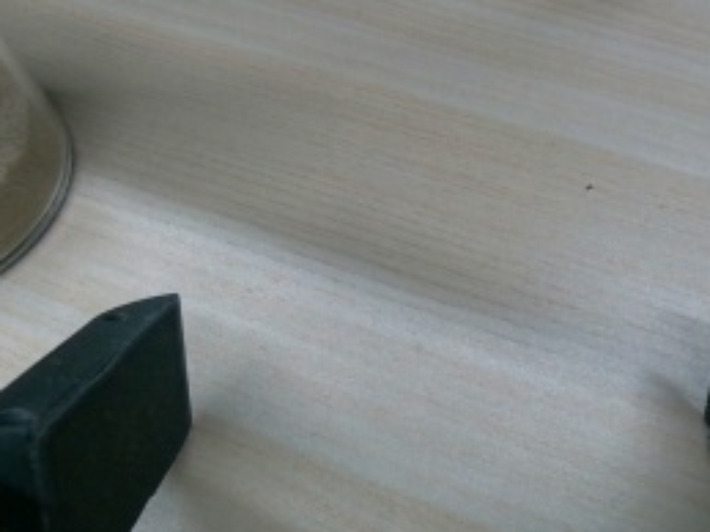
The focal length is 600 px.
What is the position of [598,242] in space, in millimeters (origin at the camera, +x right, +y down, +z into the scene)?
(48, -5, 114)

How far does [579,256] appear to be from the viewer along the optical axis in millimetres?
113

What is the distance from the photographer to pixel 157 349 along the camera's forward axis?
78 millimetres

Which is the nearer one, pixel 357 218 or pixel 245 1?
pixel 357 218

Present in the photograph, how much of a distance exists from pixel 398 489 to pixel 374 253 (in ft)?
0.145

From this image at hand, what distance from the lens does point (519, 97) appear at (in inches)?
5.30

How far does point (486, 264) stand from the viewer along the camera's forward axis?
0.114 m

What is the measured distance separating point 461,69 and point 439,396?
0.079 meters

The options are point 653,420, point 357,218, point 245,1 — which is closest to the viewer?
point 653,420

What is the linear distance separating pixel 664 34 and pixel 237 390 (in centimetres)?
13.0

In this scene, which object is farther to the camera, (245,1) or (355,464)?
(245,1)

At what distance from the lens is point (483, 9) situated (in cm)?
15.0

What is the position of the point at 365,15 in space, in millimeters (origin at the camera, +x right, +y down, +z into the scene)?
(3, -63, 152)

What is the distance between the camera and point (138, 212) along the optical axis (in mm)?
125

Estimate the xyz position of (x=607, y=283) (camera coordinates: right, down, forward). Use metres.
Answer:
(0.048, 0.003, 0.110)

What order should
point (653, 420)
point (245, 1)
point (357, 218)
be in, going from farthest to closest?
1. point (245, 1)
2. point (357, 218)
3. point (653, 420)

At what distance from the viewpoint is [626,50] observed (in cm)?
14.0

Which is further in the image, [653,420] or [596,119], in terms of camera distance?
[596,119]

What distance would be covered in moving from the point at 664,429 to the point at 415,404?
42mm

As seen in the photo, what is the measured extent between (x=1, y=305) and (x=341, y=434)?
7.0 cm

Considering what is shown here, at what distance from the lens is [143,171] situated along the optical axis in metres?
0.131

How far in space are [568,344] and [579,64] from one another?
0.072 meters

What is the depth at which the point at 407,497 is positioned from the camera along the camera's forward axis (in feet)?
0.306
